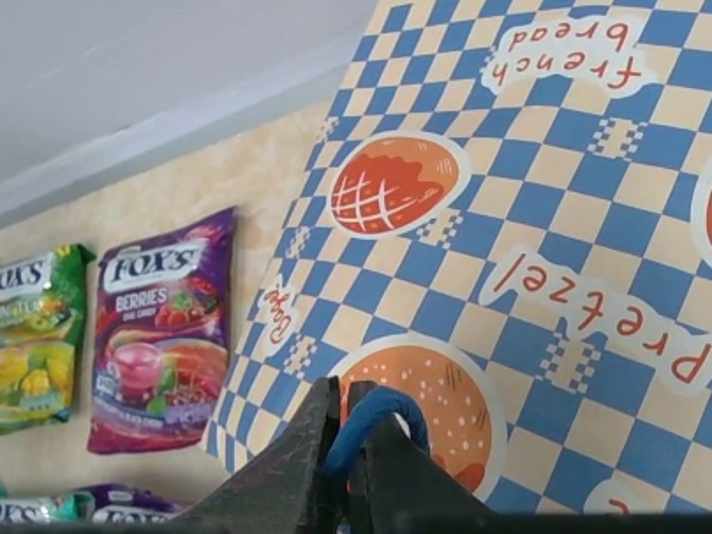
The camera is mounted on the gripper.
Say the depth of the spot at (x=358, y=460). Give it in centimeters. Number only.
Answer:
10
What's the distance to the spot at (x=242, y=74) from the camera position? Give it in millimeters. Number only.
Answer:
526
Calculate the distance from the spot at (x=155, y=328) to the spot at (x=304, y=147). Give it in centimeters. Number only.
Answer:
16
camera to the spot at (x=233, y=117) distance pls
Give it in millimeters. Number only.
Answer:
534
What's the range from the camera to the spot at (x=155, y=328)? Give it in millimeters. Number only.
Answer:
476
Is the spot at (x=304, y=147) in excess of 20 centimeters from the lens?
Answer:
yes
